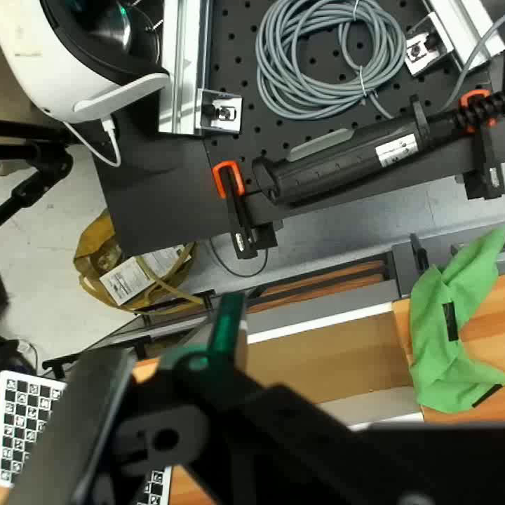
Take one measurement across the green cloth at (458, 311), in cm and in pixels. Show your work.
Actual size: about 21.3 cm
Edge pixels: (456, 254), (462, 410)
Size in the image = sqrt((462 - 456)^2 + (410 - 254)^2) = 156 px
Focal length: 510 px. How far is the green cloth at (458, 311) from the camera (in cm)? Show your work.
Distance = focal length * actual size / size in the image = 510 * 21.3 / 156 = 69.6 cm
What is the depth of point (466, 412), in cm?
71.3
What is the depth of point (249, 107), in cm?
58.4
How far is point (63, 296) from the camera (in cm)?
146.7
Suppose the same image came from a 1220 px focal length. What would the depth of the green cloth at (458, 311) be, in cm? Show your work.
Distance = focal length * actual size / size in the image = 1220 * 21.3 / 156 = 166.6 cm
